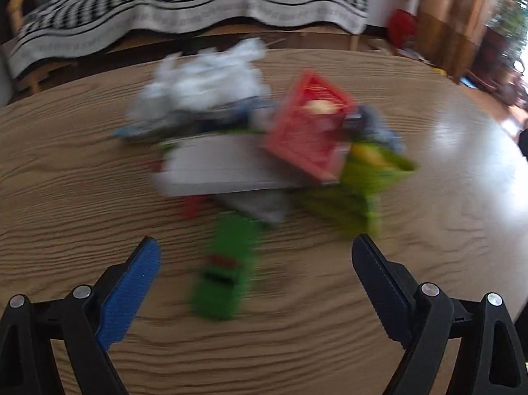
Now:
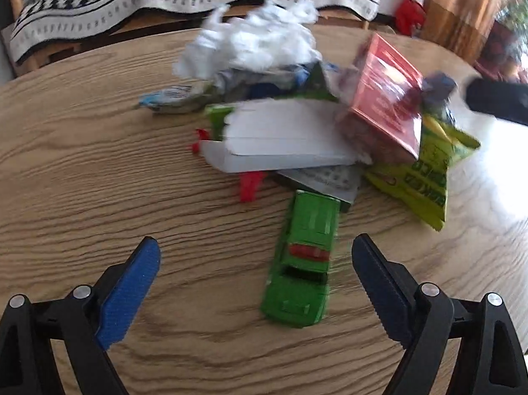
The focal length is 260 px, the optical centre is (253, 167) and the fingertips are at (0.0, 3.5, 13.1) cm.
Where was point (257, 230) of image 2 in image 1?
[196, 242]
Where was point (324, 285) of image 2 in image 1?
[236, 290]
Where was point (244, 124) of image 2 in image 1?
[185, 158]
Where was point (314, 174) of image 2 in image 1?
[247, 197]
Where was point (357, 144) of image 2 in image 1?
[283, 172]
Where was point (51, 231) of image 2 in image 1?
[43, 237]
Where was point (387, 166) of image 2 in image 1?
[314, 190]
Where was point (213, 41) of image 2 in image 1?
[160, 89]
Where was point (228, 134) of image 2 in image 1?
[172, 166]
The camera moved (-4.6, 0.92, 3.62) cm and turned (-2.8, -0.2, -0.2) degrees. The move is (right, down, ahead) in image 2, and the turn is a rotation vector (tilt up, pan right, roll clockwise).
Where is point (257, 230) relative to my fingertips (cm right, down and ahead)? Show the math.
Same point in image 1: (196, 242)
Lens distortion: small
Without the rotation = (196, 242) rotated by (2.8, 0.2, 0.2) degrees = (197, 228)
Parallax in x = 197 - 257 = -60 px
Pixels from centre = 197 - 253 = -56 px
Depth = (focal length × move right - pixels from centre × move ahead) / parallax = (260 × (-4.6) - (-56) × 3.62) / (-60) = (-1196 - (-202.72)) / (-60) = -993.28 / (-60) = 16.6 cm
Right of the camera = (x - centre x) × depth / focal length = (257 - 253) × 16.6 / 260 = 0.3 cm
Down from the camera = (y - centre y) × depth / focal length = (230 - 167) × 16.6 / 260 = 4.0 cm
Offset = (right, down, depth) - fingertips = (0.3, 4.0, 16.6) - (0.0, 3.5, 13.1) = (0.3, 0.5, 3.5) cm
If I closed now, would that point be between the fingertips? no
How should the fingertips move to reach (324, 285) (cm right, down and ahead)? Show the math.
Same point in image 1: (236, 290)
Lens distortion: too large to triangulate
Estimated depth ≈ 11.8 cm
Right of the camera ≈ 3.6 cm
Down from the camera ≈ 6.0 cm
Offset = (right, down, depth) - fingertips = (3.6, 6.0, 11.8) - (0.0, 3.5, 13.1) = (3.6, 2.5, -1.3) cm
If I closed now, would that point be between the fingertips? no
